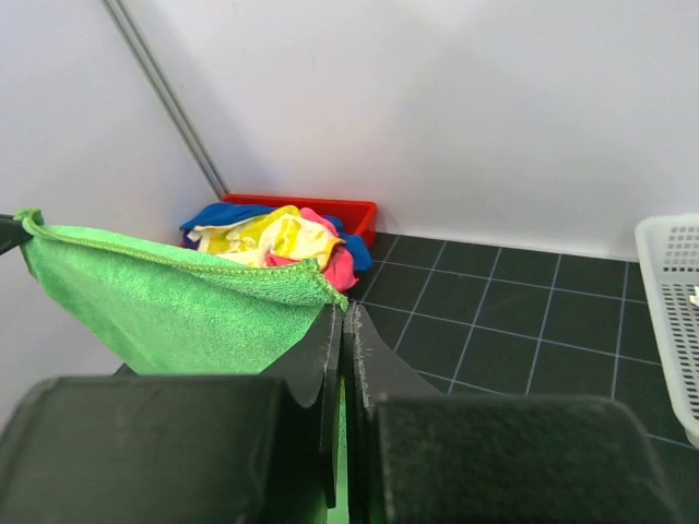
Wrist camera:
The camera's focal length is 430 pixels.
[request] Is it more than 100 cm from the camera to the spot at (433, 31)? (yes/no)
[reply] no
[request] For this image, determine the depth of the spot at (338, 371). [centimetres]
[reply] The camera is 8.4 cm from the spot at (338, 371).
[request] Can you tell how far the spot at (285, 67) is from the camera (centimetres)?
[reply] About 76.0 cm.
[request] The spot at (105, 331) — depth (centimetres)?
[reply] It's roughly 30.9 cm from the lens.
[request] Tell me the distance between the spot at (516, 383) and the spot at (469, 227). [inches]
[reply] Roughly 13.0 in in a straight line.
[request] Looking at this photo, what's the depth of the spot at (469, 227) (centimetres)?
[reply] 84.2 cm or so.
